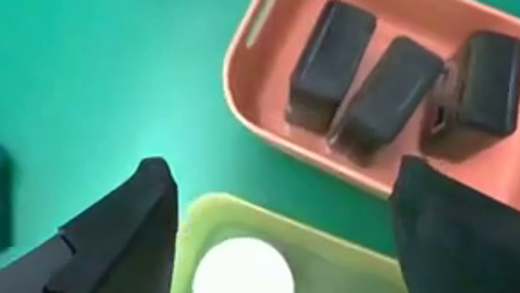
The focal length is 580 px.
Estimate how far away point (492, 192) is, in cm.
37.4
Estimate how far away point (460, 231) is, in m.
0.078
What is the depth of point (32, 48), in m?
0.422
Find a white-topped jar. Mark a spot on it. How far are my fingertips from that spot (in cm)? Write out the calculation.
Where the fingertips would meet: pixel (282, 189), depth ≈ 11.0 cm
White-topped jar: pixel (245, 290), depth ≈ 26.1 cm
Forward = object depth - fingertip depth = 26.1 - 11.0 = 15.1 cm
Right of the fingertips ≈ -0.3 cm
Down from the fingertips ≈ 7.2 cm
Distance = √(forward² + right² + down²) = √(15.1² + (-0.3)² + 7.2²) = 16.7 cm
